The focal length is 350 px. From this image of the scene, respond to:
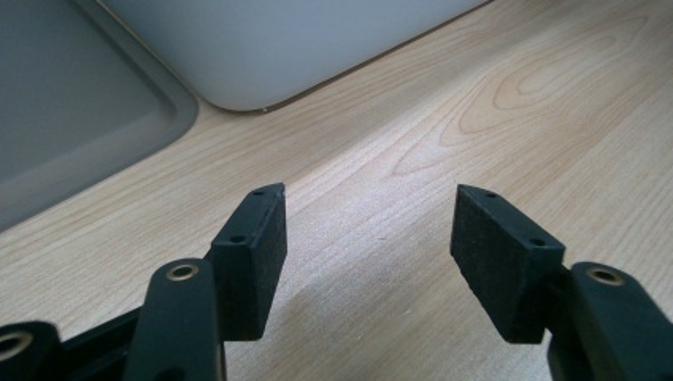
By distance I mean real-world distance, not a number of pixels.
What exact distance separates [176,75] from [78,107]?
4.9 centimetres

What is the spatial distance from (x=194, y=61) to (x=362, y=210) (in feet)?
0.322

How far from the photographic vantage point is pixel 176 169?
0.149 meters

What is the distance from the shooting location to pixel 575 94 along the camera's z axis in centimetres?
19.1

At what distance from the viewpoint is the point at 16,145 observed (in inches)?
5.99

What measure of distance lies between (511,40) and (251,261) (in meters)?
0.233

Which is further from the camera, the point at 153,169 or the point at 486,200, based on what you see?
the point at 153,169

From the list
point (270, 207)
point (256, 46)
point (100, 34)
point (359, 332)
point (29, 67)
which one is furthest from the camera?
point (100, 34)

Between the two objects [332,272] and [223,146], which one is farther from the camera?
[223,146]

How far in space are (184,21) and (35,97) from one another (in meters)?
0.099

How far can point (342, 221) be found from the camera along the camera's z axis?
136 mm

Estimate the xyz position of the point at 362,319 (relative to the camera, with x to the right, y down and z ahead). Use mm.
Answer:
(9, 43, 113)

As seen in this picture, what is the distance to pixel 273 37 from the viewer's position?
142 mm

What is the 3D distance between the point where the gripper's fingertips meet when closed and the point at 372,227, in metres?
0.023

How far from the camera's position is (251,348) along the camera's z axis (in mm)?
107

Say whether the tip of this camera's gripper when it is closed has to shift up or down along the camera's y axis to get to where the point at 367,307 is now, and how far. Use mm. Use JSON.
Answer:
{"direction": "down", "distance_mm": 32}

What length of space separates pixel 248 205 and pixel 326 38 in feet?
0.362

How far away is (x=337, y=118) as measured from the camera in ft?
0.566

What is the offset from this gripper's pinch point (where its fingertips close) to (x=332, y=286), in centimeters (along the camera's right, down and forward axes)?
(-1.1, 2.6, 0.6)

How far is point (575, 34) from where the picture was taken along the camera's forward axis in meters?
0.232

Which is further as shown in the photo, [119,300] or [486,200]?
[119,300]

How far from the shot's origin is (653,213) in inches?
5.62

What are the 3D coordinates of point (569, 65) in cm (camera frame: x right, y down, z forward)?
(14.1, -7.6, 20.8)

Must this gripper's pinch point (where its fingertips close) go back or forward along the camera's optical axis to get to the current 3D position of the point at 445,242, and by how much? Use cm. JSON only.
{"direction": "forward", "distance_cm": 1.8}

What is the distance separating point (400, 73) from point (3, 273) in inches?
7.71

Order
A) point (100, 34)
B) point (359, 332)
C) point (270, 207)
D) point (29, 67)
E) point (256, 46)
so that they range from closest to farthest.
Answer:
point (270, 207) → point (359, 332) → point (256, 46) → point (29, 67) → point (100, 34)

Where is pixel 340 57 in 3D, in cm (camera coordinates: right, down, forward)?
(0.2, -6.9, 17.9)
